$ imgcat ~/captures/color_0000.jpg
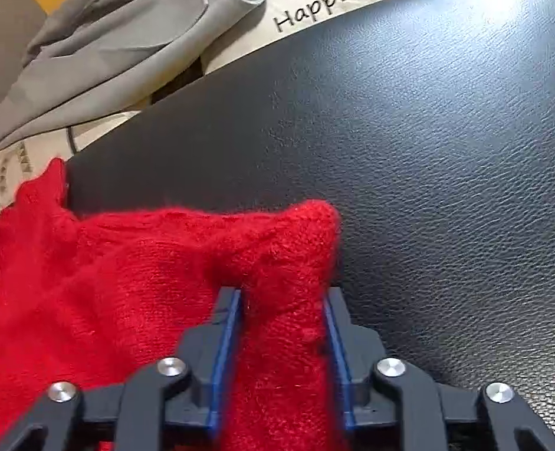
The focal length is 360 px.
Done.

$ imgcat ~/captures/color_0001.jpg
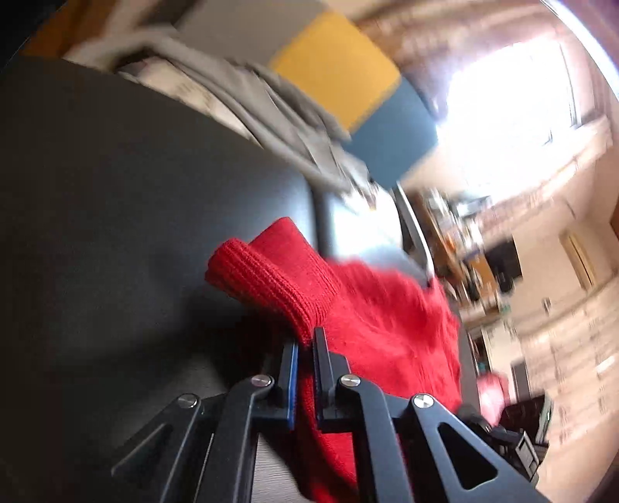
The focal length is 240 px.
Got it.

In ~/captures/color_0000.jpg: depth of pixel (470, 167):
13.1 centimetres
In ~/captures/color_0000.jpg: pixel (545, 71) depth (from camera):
13.0 centimetres
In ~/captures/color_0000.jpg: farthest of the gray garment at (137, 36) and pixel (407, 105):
the gray garment at (137, 36)
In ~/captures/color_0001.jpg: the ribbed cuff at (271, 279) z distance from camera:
11.9 centimetres
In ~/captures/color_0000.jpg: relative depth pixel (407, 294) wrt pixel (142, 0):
-35.9 centimetres
